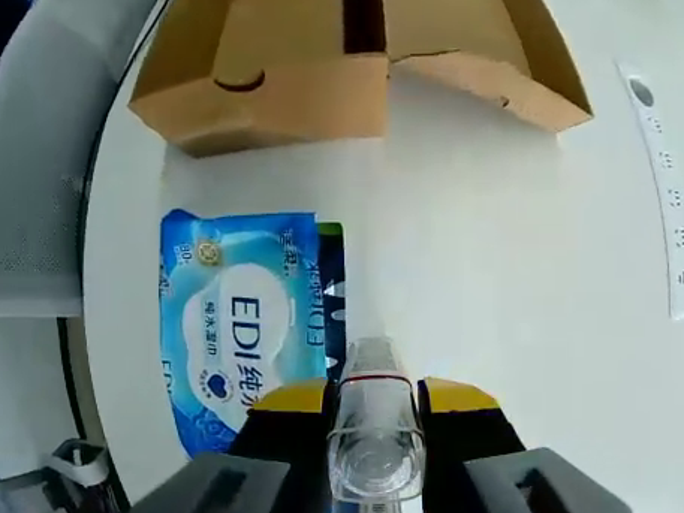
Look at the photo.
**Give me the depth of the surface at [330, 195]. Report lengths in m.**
0.215 m.

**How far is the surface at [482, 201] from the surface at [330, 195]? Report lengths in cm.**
10.8 cm.

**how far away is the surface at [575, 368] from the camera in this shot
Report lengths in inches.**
7.2 in.

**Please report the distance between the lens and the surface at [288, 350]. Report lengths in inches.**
6.7 in.

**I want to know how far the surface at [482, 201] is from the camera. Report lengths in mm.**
204 mm.

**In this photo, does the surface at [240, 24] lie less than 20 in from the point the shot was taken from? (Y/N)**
Y.

